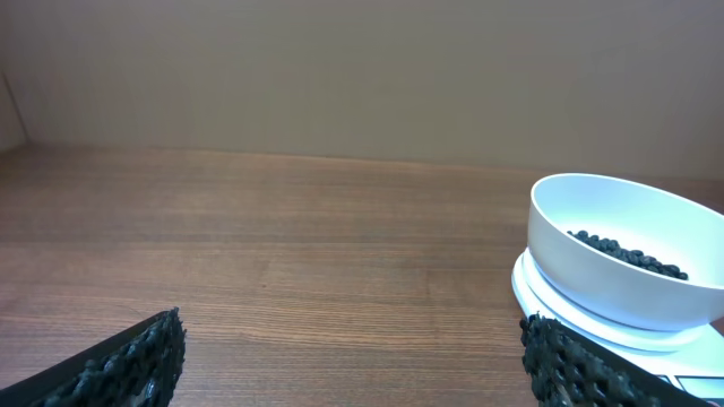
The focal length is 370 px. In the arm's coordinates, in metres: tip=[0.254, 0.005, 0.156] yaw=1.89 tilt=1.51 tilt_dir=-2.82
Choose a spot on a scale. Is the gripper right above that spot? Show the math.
Scale: at (677, 355)
Where the gripper would land: below the picture
Gap right in the picture: about 0.246 m
Gap up in the picture: about 0.118 m
Picture right, in the arm's axes = (cos(yaw), sin(yaw)) = (cos(1.89), sin(1.89)) = (-0.314, 0.949)
Picture up, in the arm's axes = (-sin(yaw), cos(yaw)) = (-0.949, -0.314)
Move = gap right * picture right + gap up * picture up = 0.246 * (-0.314, 0.949) + 0.118 * (-0.949, -0.314) = (-0.189, 0.196) m
Goal = tip + move = (0.254, 0.005) + (-0.189, 0.196) = (0.065, 0.201) m
Distance to move = sqrt((-0.189)^2 + 0.196^2) = 0.272 m
Lined up (within 0.02 m)? 0.272 >= 0.02, so no
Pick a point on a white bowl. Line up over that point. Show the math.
White bowl: at (625, 210)
Where the gripper would land: below the picture
Gap right in the picture: about 0.266 m
Gap up in the picture: about 0.247 m
Picture right, in the arm's axes = (cos(yaw), sin(yaw)) = (cos(1.89), sin(1.89)) = (-0.314, 0.949)
Picture up, in the arm's axes = (-sin(yaw), cos(yaw)) = (-0.949, -0.314)
Move = gap right * picture right + gap up * picture up = 0.266 * (-0.314, 0.949) + 0.247 * (-0.949, -0.314) = (-0.318, 0.175) m
Goal = tip + move = (0.254, 0.005) + (-0.318, 0.175) = (-0.064, 0.180) m
Distance to move = sqrt((-0.318)^2 + 0.175^2) = 0.363 m
Lined up to begin with (within 0.02 m)? 0.363 >= 0.02, so no
